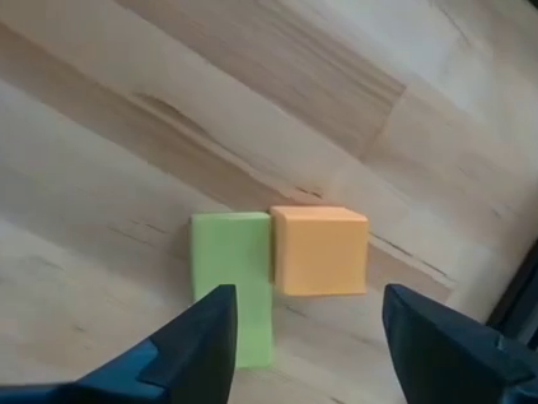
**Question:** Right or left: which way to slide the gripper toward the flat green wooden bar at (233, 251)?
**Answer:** left

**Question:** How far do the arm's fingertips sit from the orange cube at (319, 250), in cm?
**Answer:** 4.1

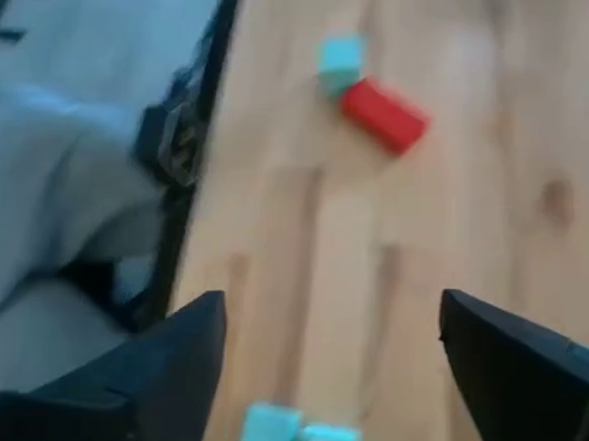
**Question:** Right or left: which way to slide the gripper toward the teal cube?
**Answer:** right

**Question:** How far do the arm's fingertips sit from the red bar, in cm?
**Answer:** 22.6

